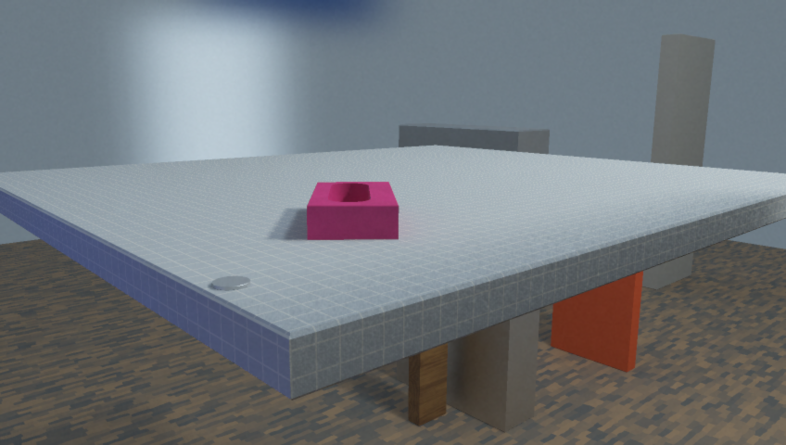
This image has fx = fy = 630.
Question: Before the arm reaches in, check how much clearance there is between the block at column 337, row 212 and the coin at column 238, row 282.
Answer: Roughly 9.8cm.

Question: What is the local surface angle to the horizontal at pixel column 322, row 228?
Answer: Roughly 90 degrees.

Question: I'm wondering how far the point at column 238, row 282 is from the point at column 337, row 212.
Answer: Roughly 11.7cm.

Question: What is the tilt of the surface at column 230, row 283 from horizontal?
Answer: Roughly 2 degrees.

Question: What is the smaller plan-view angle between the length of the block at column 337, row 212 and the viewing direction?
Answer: Roughly 3 degrees.

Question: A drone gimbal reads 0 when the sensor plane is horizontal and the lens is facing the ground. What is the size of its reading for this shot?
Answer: Roughly 79 degrees.

